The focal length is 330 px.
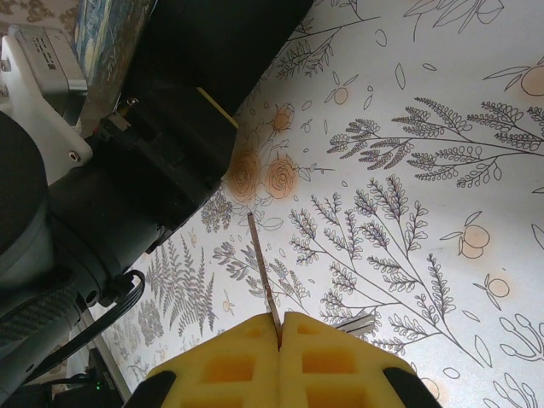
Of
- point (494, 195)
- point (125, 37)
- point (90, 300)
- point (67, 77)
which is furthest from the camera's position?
point (125, 37)

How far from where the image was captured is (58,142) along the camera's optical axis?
16.1 cm

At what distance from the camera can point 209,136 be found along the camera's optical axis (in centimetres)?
18.8

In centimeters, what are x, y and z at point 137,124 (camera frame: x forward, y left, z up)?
(17.2, 7.0, 4.1)

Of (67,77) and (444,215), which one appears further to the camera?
(67,77)

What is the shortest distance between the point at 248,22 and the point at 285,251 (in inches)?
5.45

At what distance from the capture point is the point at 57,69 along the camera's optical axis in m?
0.17

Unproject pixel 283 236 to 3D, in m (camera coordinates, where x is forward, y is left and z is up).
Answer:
(0.216, -0.008, -0.021)

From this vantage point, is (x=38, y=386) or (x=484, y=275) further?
(x=38, y=386)

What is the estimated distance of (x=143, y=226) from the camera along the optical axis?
0.17 m

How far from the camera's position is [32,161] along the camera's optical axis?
0.08 meters

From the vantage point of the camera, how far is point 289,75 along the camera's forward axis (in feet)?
0.71

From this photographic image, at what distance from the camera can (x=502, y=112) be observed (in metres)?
0.12

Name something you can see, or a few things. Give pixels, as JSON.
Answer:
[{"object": "key", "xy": [262, 271]}]

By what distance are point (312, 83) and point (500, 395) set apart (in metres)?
0.17

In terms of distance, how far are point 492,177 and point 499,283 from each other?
4.1 centimetres

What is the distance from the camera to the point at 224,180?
27.0 centimetres

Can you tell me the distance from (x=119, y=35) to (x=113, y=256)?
14.8 cm
